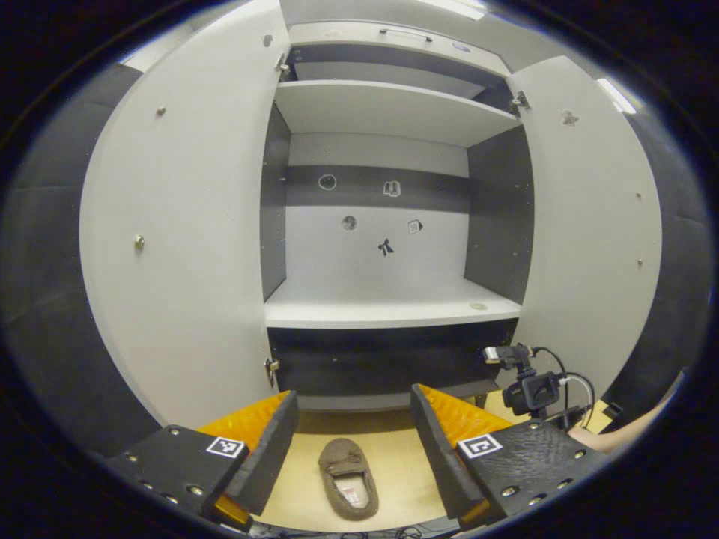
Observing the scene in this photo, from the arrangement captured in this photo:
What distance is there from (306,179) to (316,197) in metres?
0.058

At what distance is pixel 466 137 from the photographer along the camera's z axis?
1.637 feet

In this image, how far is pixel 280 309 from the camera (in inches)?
14.73

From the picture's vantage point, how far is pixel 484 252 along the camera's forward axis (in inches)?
21.52

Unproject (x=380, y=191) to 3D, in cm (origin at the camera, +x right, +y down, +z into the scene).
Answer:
(5.4, -22.0, 56.4)

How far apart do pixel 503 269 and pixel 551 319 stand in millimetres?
189

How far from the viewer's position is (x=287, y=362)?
1.540ft

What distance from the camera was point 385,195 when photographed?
1.865 feet

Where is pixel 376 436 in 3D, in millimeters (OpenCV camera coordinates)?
(40, 393, 381)

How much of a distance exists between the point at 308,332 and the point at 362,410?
0.253m

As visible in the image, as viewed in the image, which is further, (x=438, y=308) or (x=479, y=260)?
(x=479, y=260)

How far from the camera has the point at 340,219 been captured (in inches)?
22.29

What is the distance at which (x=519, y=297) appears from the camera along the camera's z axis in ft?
1.372

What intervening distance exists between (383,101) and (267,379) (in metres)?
0.630

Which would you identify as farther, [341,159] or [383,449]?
[341,159]

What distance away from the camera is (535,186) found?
0.352 meters
